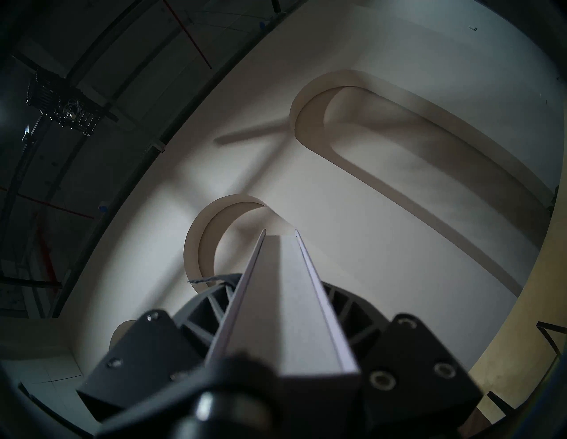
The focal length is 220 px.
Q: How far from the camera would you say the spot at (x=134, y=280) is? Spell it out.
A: One hundred sixty-seven centimetres
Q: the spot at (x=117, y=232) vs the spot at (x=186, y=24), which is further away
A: The spot at (x=186, y=24)
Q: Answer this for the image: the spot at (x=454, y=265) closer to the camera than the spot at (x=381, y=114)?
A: Yes
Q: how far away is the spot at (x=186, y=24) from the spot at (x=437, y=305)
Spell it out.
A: Four hundred fifty-one centimetres
